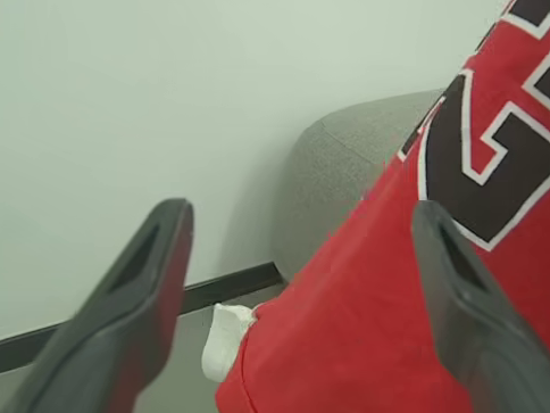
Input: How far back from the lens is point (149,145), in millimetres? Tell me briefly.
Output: The estimated depth of point (149,145) from the camera is 693 mm.
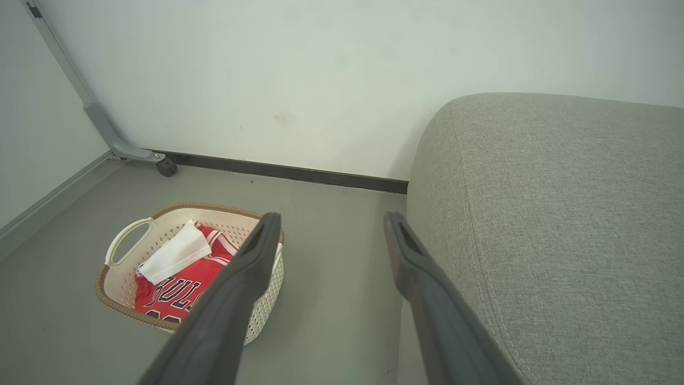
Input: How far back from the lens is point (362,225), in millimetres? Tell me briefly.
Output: The estimated depth of point (362,225) from the camera is 691 mm.
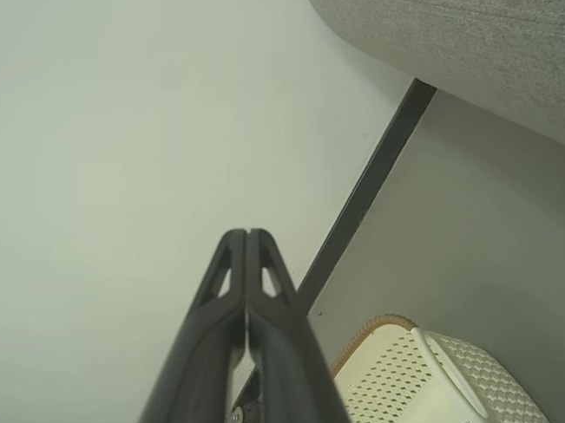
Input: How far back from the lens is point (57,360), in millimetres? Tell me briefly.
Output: The estimated depth of point (57,360) from the camera is 796 mm.
